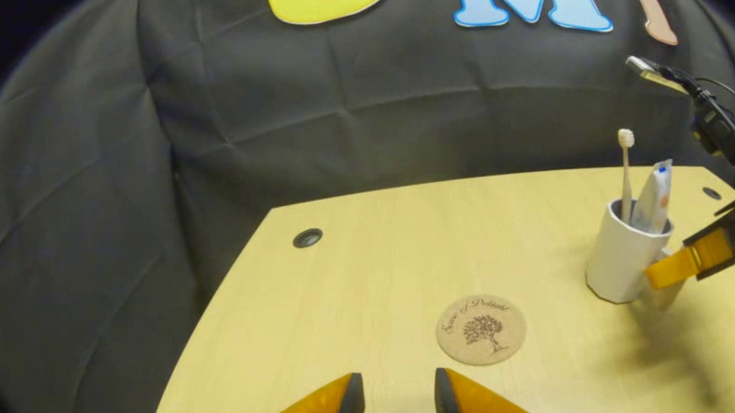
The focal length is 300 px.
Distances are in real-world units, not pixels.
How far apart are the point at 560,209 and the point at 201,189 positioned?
96.9cm

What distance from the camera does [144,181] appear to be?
2.374ft

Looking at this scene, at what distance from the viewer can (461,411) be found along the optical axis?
8.4cm

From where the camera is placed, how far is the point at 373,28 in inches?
23.10

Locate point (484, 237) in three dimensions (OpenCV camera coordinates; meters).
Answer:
(0.161, 0.046, 0.382)

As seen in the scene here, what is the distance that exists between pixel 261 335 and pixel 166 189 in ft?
2.539

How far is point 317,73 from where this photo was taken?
655mm

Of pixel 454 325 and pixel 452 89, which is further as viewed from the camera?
pixel 452 89

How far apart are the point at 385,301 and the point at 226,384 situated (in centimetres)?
22.0

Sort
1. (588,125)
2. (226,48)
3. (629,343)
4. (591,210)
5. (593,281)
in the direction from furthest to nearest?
1. (226,48)
2. (588,125)
3. (591,210)
4. (593,281)
5. (629,343)

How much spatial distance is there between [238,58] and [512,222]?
795 mm

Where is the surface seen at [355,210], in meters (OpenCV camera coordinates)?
(-0.023, 0.007, 0.551)

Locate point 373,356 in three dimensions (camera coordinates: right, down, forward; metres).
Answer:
(0.003, 0.164, 0.251)

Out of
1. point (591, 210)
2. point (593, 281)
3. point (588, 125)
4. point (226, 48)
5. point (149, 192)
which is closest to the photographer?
point (593, 281)

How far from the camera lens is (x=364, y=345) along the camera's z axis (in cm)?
26.7

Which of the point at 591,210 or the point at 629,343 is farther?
the point at 591,210

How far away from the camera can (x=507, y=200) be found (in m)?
0.456

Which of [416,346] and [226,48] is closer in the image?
[416,346]

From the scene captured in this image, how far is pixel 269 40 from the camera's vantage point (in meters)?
0.627

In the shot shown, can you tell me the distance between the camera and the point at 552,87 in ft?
1.776

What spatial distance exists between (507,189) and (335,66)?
50.4cm

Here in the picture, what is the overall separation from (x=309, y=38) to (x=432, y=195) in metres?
0.540

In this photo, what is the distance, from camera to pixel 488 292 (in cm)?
29.0
